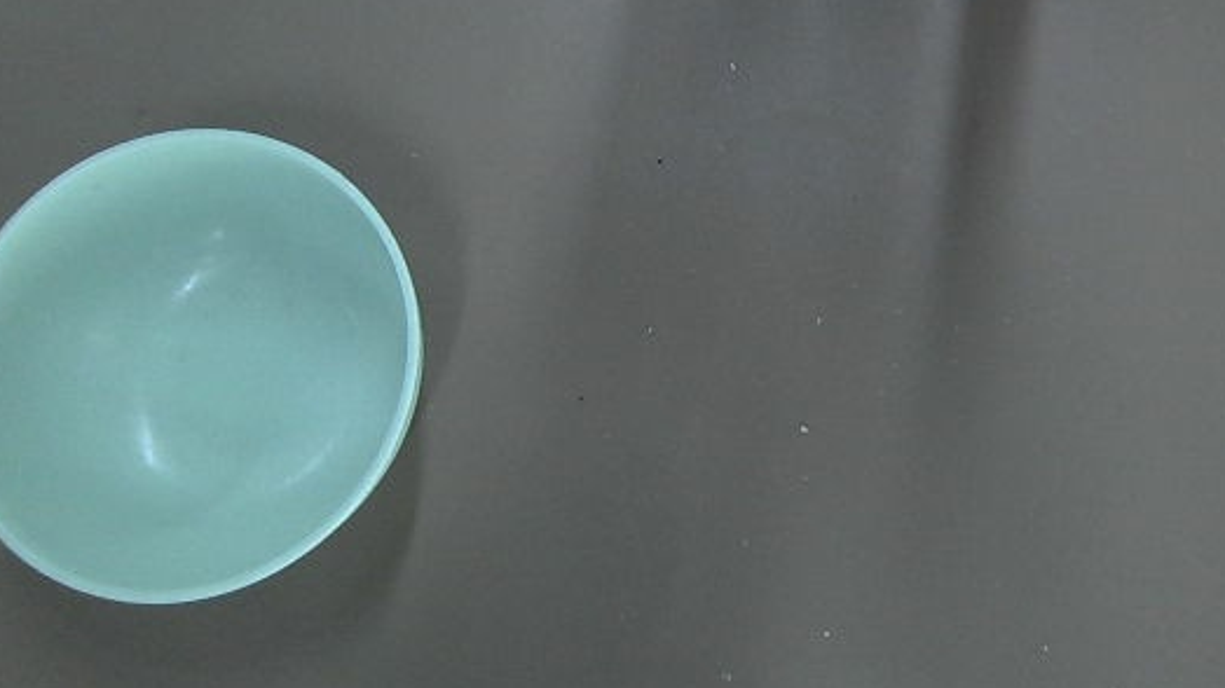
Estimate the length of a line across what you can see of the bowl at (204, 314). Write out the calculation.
Actual size ≈ 13.6 cm
Edge pixels: (202, 129), (202, 597)
Size in the image = 597 − 129 = 468 px
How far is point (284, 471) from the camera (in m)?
0.351
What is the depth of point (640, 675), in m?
0.344
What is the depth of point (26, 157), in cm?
38.1
